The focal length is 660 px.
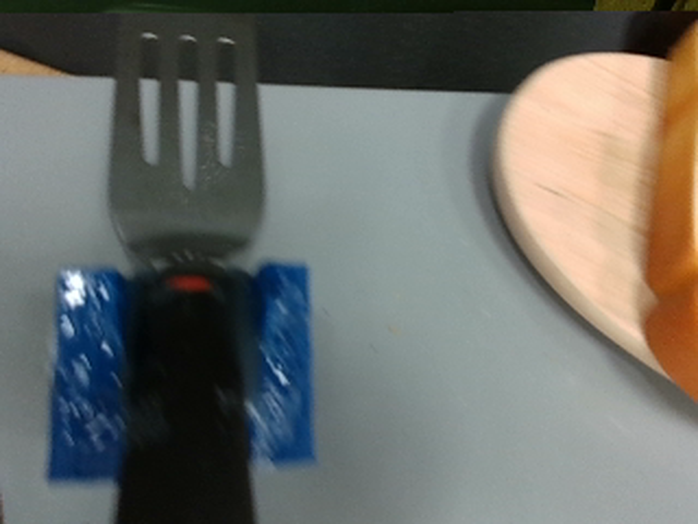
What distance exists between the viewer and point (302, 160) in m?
0.20

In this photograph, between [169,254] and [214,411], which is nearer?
[214,411]

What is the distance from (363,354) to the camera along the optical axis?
0.19 metres

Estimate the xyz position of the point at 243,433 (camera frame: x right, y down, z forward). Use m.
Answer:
(-0.021, 0.031, 0.122)

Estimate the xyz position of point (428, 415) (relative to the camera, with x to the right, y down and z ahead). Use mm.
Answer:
(19, 43, 184)

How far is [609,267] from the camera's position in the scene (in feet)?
0.65

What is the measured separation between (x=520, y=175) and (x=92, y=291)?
12.8 cm

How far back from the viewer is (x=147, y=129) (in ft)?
0.64

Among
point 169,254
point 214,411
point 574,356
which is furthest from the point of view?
point 574,356

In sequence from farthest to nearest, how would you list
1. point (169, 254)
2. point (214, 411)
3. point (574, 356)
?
point (574, 356)
point (169, 254)
point (214, 411)

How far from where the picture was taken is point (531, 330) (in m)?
0.20

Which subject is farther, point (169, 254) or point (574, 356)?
point (574, 356)

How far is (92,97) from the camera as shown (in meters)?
0.20

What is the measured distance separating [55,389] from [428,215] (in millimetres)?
121

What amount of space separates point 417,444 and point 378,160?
88 mm

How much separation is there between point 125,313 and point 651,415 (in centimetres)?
15.3

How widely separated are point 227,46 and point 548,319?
133 mm

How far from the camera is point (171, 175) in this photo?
7.49 inches

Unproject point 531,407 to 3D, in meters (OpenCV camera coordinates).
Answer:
(0.049, 0.042, 0.192)

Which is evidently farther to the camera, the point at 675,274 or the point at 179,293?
the point at 675,274

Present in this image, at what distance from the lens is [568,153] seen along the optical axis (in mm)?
211

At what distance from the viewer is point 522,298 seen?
0.673 feet

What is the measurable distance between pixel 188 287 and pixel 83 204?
0.06 metres
